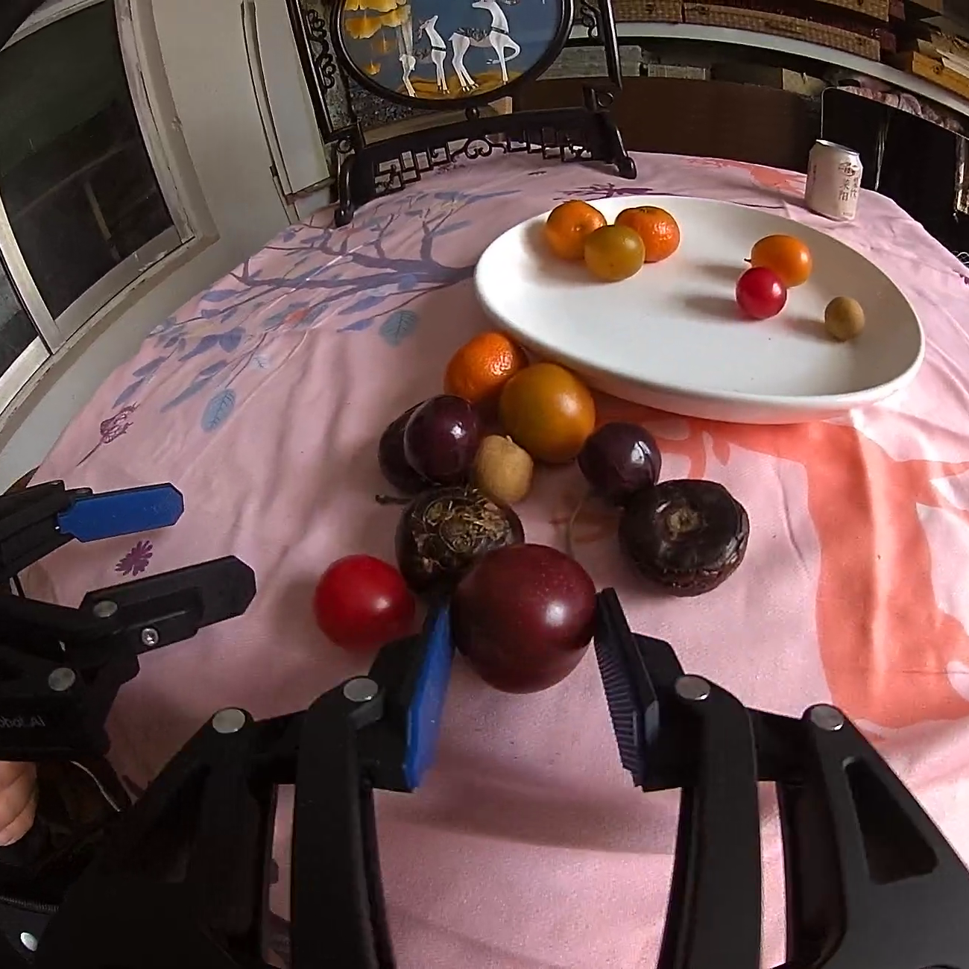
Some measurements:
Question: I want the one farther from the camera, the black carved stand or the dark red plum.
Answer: The black carved stand.

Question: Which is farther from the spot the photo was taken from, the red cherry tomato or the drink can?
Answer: The drink can.

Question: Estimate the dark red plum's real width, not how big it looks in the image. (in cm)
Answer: 3.4 cm.

